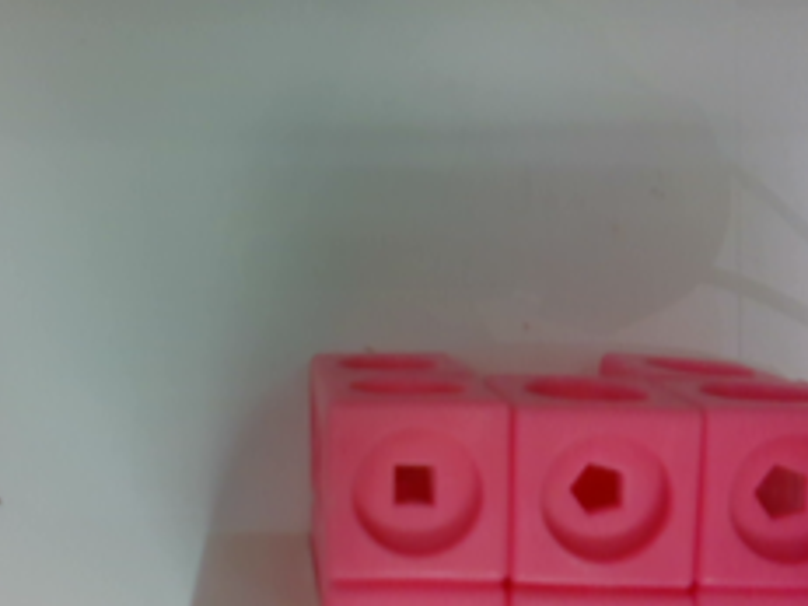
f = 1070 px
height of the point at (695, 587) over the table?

It's 1.5 inches up.

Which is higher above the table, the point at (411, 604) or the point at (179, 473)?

The point at (411, 604) is higher.

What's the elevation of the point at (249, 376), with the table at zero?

Its height is 0.0 inches.

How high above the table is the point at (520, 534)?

Its height is 1.5 inches.

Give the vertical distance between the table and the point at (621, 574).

Its height is 1.5 inches.

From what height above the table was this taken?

The camera is at 5.9 inches.

